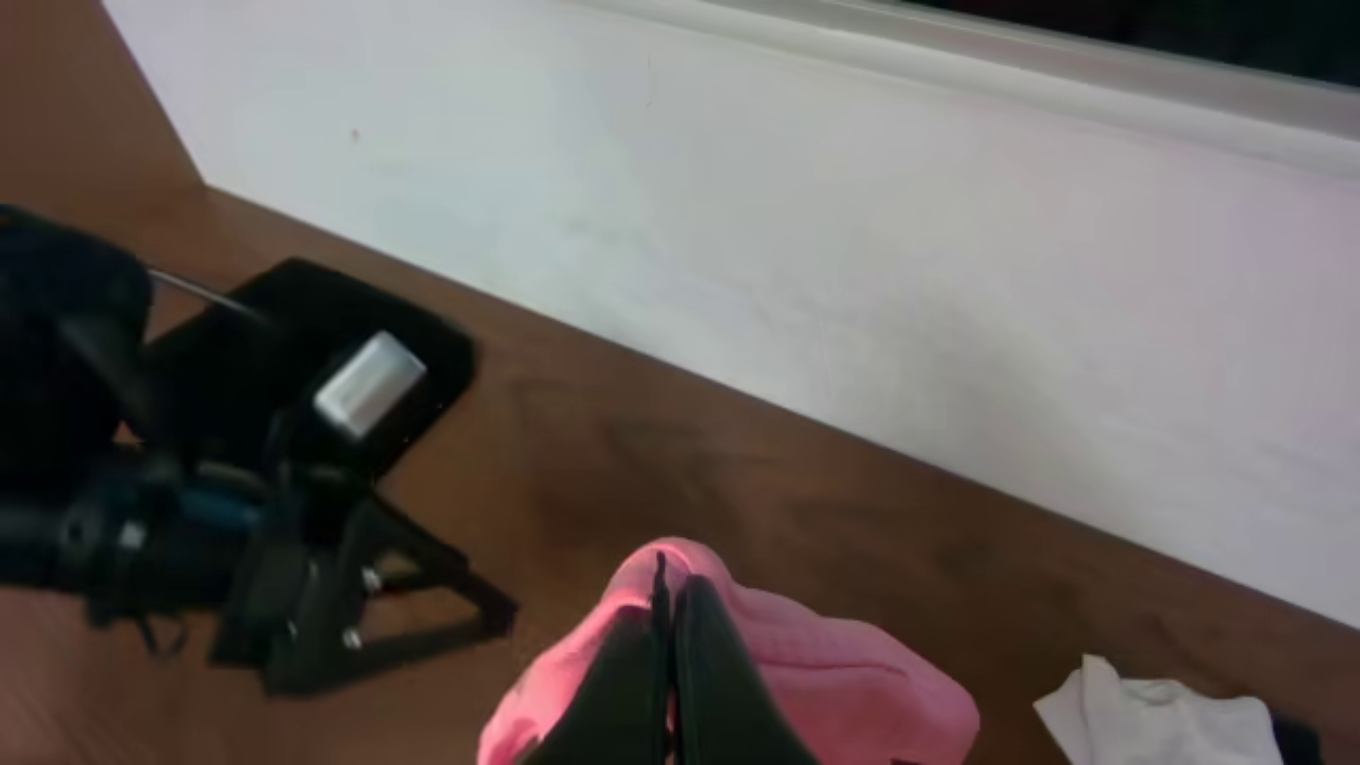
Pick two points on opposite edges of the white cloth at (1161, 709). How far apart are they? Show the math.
Real size: about 15.9 cm
Opposite edges: (1038, 709), (1267, 709)
Size in the image = 1267 - 1038 = 229 px
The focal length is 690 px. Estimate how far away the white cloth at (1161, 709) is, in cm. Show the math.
Distance = focal length * real size / size in the image = 690 * 15.9 / 229 = 47.9 cm
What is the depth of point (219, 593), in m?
0.25
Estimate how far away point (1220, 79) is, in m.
0.39
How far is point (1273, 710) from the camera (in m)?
0.52
